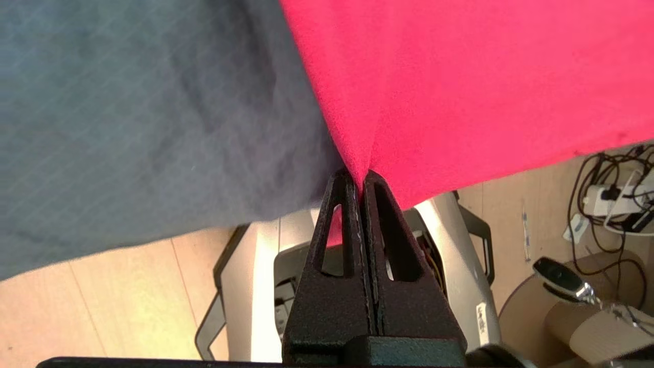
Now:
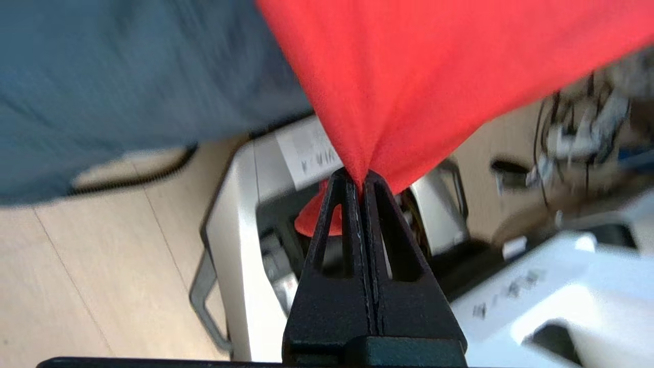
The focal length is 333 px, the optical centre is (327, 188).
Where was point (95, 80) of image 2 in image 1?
[123, 209]
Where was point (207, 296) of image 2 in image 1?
[213, 340]
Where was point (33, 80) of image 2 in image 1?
[55, 211]
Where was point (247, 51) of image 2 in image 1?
[294, 181]
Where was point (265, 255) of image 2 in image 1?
[279, 305]
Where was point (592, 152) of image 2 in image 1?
[632, 216]
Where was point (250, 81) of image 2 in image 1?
[293, 204]
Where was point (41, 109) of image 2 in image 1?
[61, 233]
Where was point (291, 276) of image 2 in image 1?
hidden
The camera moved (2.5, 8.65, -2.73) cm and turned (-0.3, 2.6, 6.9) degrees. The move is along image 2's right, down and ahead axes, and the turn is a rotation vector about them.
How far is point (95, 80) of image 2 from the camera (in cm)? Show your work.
Same point in image 1: (123, 209)
Lens distortion: small
Corrected for the turn = (123, 209) rotated by (0.3, -2.6, -6.9) degrees = (106, 234)
Shift in y = 234 − 80 = 154 px
Pixels from centre = 234 − 188 = 46 px
Depth = (focal length × move down − pixels from centre × move ahead) ÷ shift = (333 × 8.65 − 46 × (-2.73)) ÷ 154 = (2880.45 − (-125.58)) ÷ 154 = 3006.03 ÷ 154 = 19.5 cm
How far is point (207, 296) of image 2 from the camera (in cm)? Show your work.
Same point in image 1: (213, 340)
Lens distortion: small
Corrected for the turn = (213, 340) rotated by (0.3, -2.6, -6.9) degrees = (216, 354)
Shift in y = 354 − 296 = 58 px
Pixels from centre = 354 − 188 = 166 px
Depth = (focal length × move down − pixels from centre × move ahead) ÷ shift = (333 × 8.65 − 166 × (-2.73)) ÷ 58 = (2880.45 − (-453.18)) ÷ 58 = 3333.63 ÷ 58 = 57.5 cm
